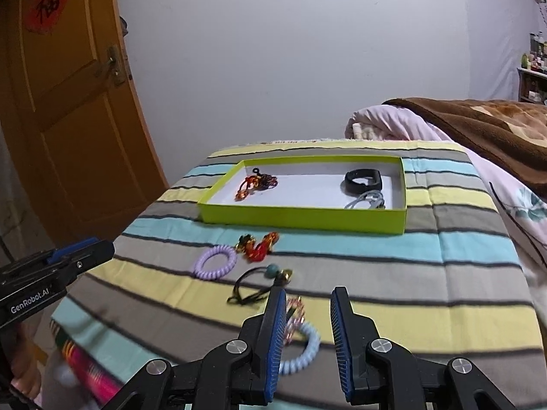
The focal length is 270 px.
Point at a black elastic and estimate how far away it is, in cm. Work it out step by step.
Pixel: (376, 179)
Opposite edges: (344, 184), (381, 178)
Size in the image = sqrt((381 - 344)^2 + (184 - 178)^2) = 37 px
True size: about 5.4 cm
Depth = focal length * true size / size in the image = 270 * 5.4 / 37 = 39.4 cm
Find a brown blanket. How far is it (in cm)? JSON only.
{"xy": [503, 135], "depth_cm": 53.2}
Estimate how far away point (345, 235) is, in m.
0.307
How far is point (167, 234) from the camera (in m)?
0.367
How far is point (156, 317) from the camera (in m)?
0.241
